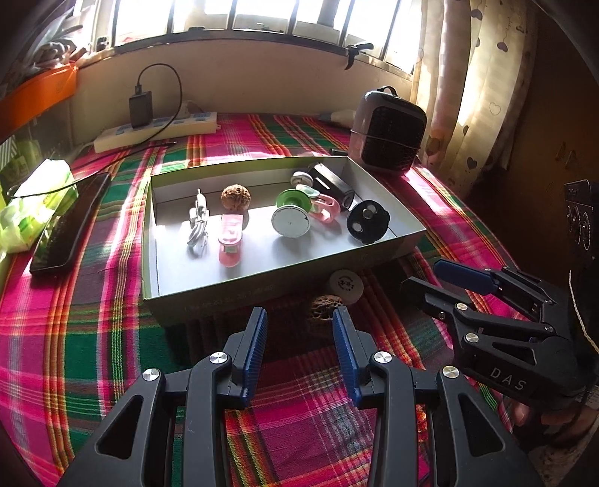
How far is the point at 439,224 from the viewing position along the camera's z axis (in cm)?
29.0

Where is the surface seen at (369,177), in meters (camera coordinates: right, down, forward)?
(0.085, -0.092, 0.258)

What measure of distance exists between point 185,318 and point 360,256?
0.443 feet

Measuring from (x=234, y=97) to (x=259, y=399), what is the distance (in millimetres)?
572

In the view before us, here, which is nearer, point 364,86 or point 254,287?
point 254,287

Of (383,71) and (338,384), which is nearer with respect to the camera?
(338,384)

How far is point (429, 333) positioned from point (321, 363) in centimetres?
10.2

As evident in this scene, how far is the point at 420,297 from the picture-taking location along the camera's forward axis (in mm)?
136

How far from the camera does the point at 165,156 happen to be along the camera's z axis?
0.284 meters

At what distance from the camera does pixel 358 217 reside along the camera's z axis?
0.734ft

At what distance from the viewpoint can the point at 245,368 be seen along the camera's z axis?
7.4cm

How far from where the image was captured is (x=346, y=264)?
0.173m

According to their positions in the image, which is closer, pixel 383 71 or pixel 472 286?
pixel 472 286

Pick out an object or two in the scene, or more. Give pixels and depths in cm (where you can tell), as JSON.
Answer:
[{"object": "white cable", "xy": [197, 225]}, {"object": "dark phone-like slab", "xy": [69, 225]}, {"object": "green-and-white spool", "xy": [291, 216], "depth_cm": 19.4}, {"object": "white round puck", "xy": [346, 286], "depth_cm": 16.4}, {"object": "shallow cardboard box", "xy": [262, 278], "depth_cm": 14.1}, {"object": "green packet", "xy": [33, 209]}]

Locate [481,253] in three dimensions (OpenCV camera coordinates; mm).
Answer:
(276, -2, 271)

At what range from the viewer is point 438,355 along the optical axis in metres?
0.155

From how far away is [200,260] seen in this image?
17.5cm

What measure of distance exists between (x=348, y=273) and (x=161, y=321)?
0.137 metres
